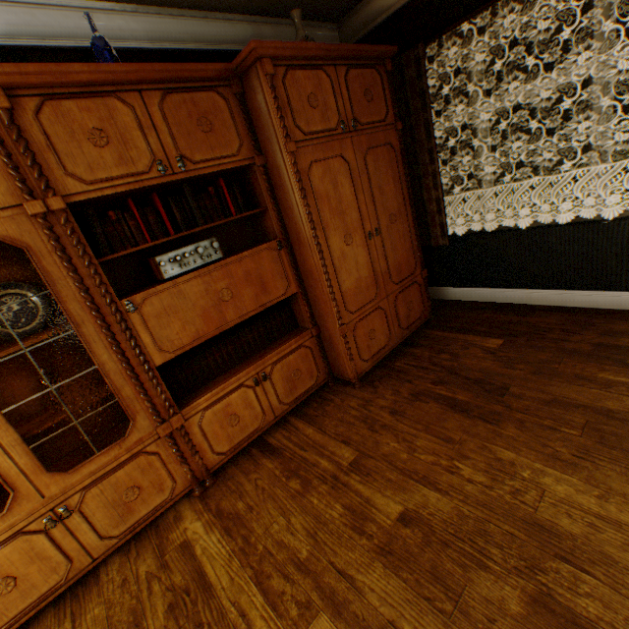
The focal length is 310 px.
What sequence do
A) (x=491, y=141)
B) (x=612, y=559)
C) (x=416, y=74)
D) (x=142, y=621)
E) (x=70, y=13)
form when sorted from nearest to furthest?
1. (x=612, y=559)
2. (x=142, y=621)
3. (x=70, y=13)
4. (x=416, y=74)
5. (x=491, y=141)

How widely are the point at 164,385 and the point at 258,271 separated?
3.36ft

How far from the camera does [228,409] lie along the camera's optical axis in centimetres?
234

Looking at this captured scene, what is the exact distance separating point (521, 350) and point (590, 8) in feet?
8.28

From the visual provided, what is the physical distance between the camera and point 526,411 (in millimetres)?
2059

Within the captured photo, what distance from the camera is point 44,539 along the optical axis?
67.3 inches

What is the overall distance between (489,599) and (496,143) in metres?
20.2

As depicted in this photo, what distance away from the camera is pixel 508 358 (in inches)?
102

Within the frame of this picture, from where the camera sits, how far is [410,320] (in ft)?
10.8

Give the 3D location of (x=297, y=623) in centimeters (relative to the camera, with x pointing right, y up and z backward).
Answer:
(-8, -136, -138)

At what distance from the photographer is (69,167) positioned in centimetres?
163

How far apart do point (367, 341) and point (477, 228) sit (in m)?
1.86

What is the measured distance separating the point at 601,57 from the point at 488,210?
4.24 ft

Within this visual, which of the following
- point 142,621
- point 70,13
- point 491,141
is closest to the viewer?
point 142,621

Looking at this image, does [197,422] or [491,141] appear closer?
[197,422]

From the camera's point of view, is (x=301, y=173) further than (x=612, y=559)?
Yes

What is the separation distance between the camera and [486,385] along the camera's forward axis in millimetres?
2377

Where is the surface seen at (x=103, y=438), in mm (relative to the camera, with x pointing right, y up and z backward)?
(-1396, -823, -2082)

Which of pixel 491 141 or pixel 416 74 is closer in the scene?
pixel 416 74

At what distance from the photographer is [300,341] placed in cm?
271

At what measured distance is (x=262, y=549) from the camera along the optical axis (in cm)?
173

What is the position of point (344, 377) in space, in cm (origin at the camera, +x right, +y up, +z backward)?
(27, -58, -288)

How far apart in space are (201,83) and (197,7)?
3.20ft
